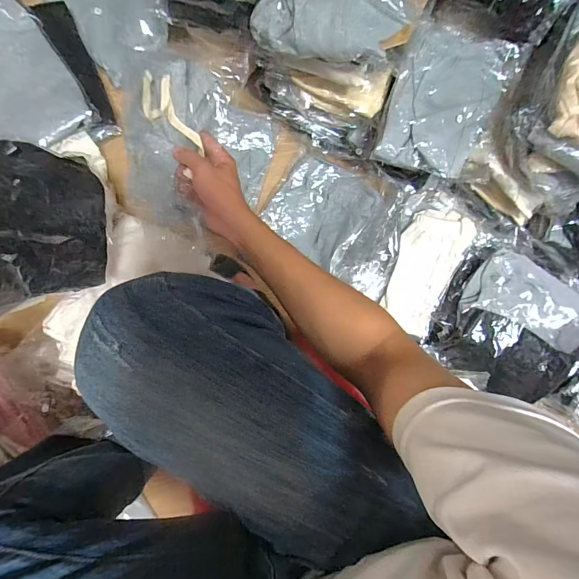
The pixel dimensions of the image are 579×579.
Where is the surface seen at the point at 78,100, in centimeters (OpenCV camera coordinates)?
(-36.9, -33.2, 63.1)

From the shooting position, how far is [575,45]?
1.666ft

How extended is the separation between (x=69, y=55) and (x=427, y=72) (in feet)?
2.083

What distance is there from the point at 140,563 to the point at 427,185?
2.483ft

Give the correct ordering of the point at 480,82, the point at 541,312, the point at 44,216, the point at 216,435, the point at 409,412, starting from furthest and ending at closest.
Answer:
the point at 541,312
the point at 480,82
the point at 44,216
the point at 409,412
the point at 216,435

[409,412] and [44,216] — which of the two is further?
[44,216]

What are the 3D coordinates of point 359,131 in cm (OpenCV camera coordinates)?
(13.0, -29.5, 67.2)

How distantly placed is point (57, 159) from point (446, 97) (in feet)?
1.886

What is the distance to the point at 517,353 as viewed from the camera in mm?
673

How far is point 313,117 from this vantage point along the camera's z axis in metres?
0.677

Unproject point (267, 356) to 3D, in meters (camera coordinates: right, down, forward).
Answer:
(-0.018, 0.055, 0.295)

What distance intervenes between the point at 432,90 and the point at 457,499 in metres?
0.590

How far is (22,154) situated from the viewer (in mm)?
387

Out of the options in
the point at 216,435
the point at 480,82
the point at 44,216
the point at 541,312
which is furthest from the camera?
the point at 541,312

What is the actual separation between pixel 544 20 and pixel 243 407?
72.6 centimetres

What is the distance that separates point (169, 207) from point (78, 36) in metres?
0.470

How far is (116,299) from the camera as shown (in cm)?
27.2

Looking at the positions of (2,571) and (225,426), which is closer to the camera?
(225,426)

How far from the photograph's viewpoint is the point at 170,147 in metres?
0.469

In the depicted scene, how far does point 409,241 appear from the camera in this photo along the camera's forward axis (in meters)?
0.689

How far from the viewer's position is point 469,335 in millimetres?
665

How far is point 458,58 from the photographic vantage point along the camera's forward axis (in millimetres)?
580

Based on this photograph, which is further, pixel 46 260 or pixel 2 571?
pixel 46 260
